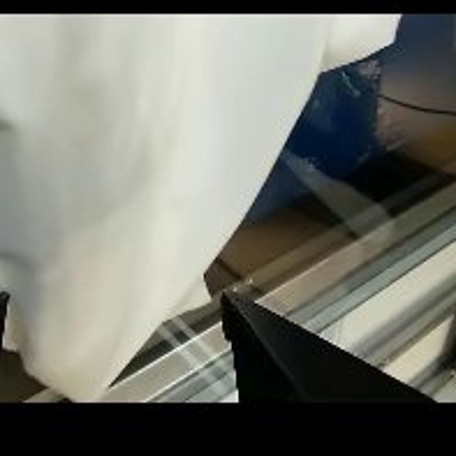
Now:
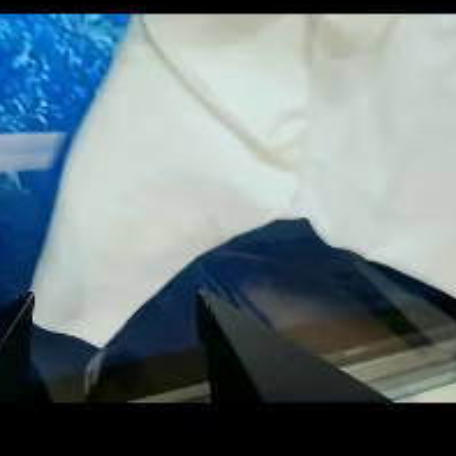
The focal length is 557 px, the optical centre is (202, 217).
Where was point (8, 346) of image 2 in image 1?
on the gripper
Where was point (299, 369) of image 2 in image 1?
on the gripper
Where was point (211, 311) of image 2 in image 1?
on the gripper
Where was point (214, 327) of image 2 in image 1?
on the gripper
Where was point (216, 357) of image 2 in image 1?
on the gripper
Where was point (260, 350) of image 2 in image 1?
on the gripper
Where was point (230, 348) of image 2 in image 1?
on the gripper
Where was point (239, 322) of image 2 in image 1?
on the gripper
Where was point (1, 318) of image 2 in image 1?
on the gripper
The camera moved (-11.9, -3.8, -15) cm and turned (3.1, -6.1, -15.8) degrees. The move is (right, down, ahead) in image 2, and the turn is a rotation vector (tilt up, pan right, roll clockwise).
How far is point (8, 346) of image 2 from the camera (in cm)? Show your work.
In image 1: it moves with the camera, so can't triangulate
Depth ≈ 13.4 cm
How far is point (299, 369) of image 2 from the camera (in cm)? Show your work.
In image 1: it moves with the camera, so can't triangulate
Depth ≈ 11.2 cm
